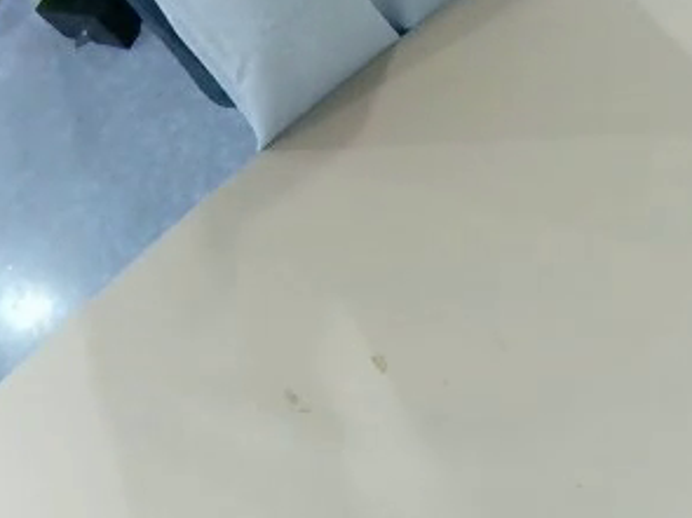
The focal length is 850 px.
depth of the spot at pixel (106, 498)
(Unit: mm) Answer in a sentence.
The spot at pixel (106, 498) lies at roughly 521 millimeters from the camera.

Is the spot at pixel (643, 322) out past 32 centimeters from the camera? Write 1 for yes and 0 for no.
1

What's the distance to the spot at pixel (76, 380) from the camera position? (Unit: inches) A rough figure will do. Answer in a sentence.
The spot at pixel (76, 380) sits 22 inches from the camera.

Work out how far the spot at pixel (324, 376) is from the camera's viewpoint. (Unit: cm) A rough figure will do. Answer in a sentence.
The spot at pixel (324, 376) is at a depth of 50 centimeters.

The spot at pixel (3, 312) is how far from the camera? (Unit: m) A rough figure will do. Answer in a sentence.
From the lens, the spot at pixel (3, 312) is about 1.82 meters away.

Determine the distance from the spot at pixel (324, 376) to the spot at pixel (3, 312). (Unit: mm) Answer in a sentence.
The actual distance between the spot at pixel (324, 376) and the spot at pixel (3, 312) is close to 1525 millimeters.

